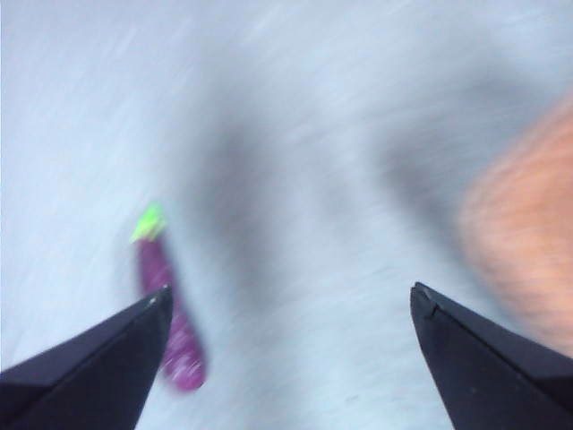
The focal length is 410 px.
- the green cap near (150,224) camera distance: 41.4 cm
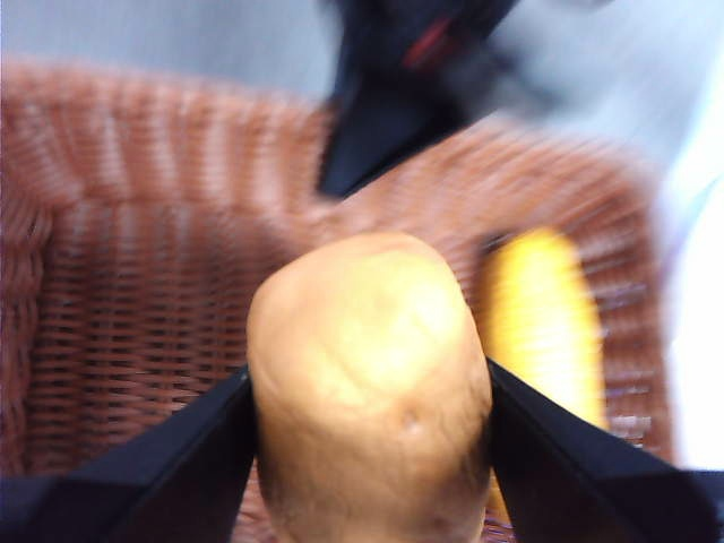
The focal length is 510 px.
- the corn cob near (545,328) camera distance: 25.6 cm
